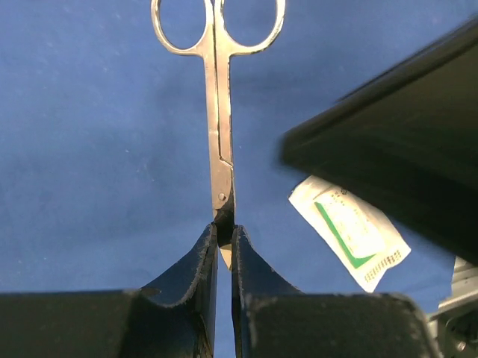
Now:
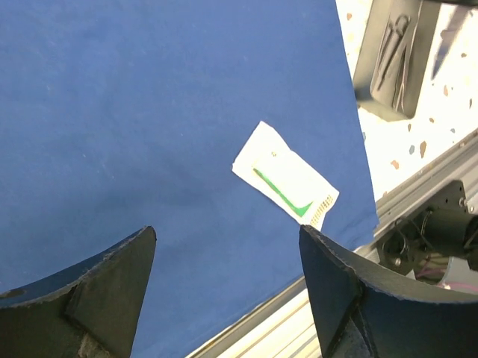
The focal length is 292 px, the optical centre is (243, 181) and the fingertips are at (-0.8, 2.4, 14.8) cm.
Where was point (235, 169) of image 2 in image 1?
[292, 199]
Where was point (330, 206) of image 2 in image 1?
[395, 263]
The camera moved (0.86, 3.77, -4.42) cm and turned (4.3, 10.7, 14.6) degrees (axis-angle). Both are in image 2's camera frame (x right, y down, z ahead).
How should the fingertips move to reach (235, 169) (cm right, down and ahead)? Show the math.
Match in image 1: (292, 199)
Lens distortion: small
With the camera's turn undone = (292, 199) rotated by (-4.3, -10.7, -14.6) degrees = (243, 215)
Disparity in y = 215 - 169 = 46 px
Pixels from centre = 215 - 181 = 34 px
Depth = (focal length * move down - pixels from centre * move ahead) / disparity = (292 * 3.77 - 34 * (-4.42)) / 46 = (1100.84 - (-150.28)) / 46 = 1251.12 / 46 = 27.2 cm
Right of the camera = (x - centre x) * depth / focal length = (235 - 243) * 27.2 / 292 = -0.7 cm
Down from the camera = (y - centre y) * depth / focal length = (169 - 181) * 27.2 / 292 = -1.1 cm
Offset = (right, down, depth) - fingertips = (-0.7, -1.1, 27.2) - (-0.8, 2.4, 14.8) = (0.1, -3.5, 12.4) cm
Between the fingers? no
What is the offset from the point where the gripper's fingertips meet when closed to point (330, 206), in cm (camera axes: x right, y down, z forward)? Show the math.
Match in image 1: (395, 263)
Lens distortion: small
With the camera's turn undone = (395, 263) rotated by (-4.3, -10.7, -14.6) degrees = (351, 247)
Disparity in y = 247 - 206 = 41 px
Pixels from centre = 247 - 181 = 66 px
Depth = (focal length * move down - pixels from centre * move ahead) / disparity = (292 * 3.77 - 66 * (-4.42)) / 41 = (1100.84 - (-291.72)) / 41 = 1392.56 / 41 = 34.0 cm
Right of the camera = (x - centre x) * depth / focal length = (330 - 243) * 34.0 / 292 = 10.1 cm
Down from the camera = (y - centre y) * depth / focal length = (206 - 181) * 34.0 / 292 = 2.9 cm
Offset = (right, down, depth) - fingertips = (10.1, 2.9, 34.0) - (-0.8, 2.4, 14.8) = (10.9, 0.5, 19.2) cm
Between the fingers? no
